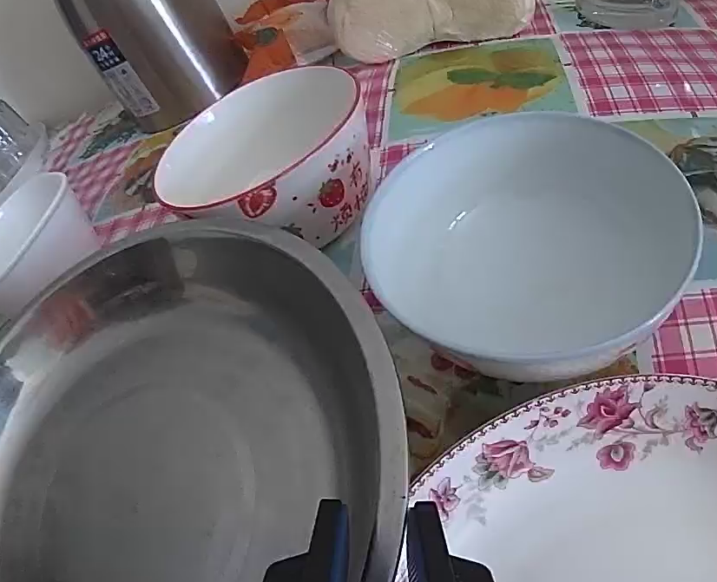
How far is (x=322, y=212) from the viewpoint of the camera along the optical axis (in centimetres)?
24.5

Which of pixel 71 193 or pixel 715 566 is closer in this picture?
pixel 715 566

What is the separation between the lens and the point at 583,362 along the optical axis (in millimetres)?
137

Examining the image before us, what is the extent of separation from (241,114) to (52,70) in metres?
0.496

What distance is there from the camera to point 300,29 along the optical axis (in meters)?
0.402

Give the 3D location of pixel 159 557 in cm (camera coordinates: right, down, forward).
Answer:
(-7.2, 9.2, 16.4)

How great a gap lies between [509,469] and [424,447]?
1.59 inches

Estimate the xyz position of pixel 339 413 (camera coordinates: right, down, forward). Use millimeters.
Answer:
(-6, 40, 170)

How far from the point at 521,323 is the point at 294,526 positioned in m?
0.101

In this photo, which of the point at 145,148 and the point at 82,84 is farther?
the point at 82,84

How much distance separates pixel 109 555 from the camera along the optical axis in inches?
6.68

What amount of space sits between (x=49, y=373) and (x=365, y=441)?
0.578 feet

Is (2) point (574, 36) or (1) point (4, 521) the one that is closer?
(1) point (4, 521)

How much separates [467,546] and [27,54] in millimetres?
760

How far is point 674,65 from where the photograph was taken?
0.921ft

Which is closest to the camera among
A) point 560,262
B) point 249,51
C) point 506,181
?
point 560,262

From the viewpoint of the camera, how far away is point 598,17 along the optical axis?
1.120 ft

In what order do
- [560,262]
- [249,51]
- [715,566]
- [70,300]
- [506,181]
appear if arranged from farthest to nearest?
[249,51] > [70,300] > [506,181] > [560,262] > [715,566]

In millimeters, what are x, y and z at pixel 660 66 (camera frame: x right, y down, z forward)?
(189, -153, 283)

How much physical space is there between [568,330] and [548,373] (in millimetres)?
32

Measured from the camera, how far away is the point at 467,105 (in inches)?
12.20

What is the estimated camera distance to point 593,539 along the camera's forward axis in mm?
140

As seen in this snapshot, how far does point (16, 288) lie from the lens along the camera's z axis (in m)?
0.293
